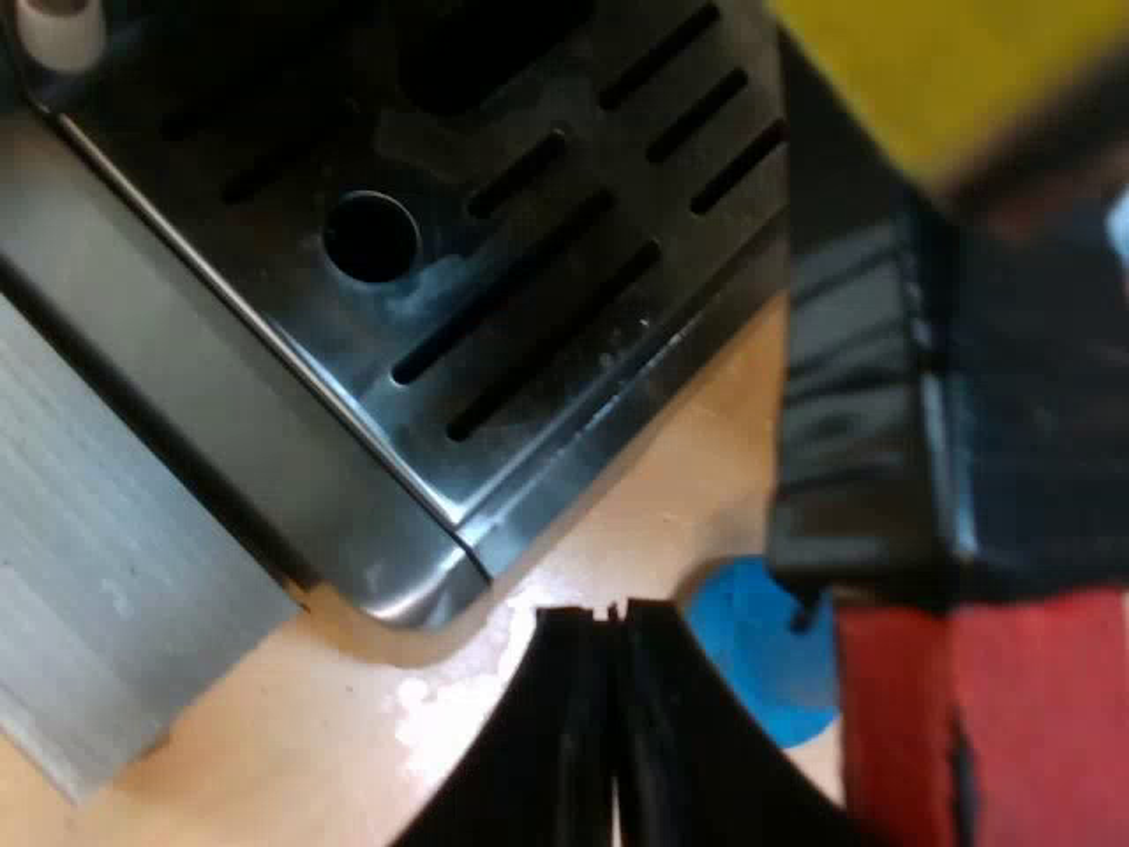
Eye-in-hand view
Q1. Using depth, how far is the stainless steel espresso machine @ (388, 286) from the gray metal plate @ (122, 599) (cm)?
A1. approx 7.8 cm

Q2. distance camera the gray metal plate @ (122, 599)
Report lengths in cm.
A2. Somewhere near 19.5 cm.

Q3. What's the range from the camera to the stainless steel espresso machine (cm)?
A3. Looks like 21.7 cm.

